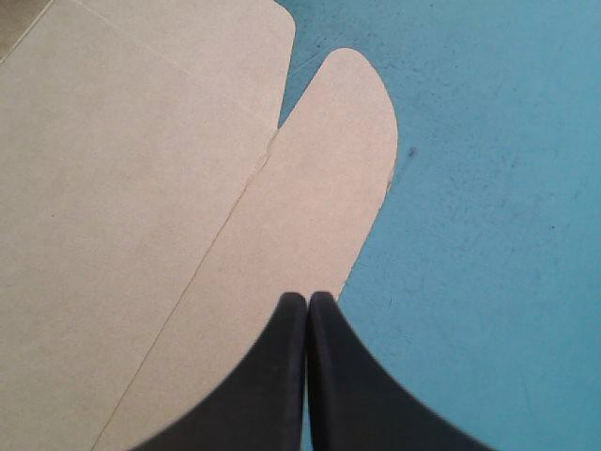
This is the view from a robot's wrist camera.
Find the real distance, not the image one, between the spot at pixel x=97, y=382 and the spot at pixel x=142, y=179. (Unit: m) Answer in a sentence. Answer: Going straight from the spot at pixel x=97, y=382 to the spot at pixel x=142, y=179 covers 0.134 metres.
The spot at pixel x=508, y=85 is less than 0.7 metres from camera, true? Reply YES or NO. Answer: YES.
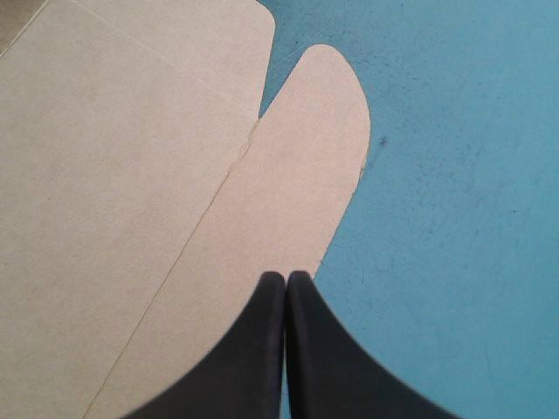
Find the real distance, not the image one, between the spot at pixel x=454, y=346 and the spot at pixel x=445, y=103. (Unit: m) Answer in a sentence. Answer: Going straight from the spot at pixel x=454, y=346 to the spot at pixel x=445, y=103 covers 0.212 metres.
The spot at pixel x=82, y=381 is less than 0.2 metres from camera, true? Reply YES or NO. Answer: NO.
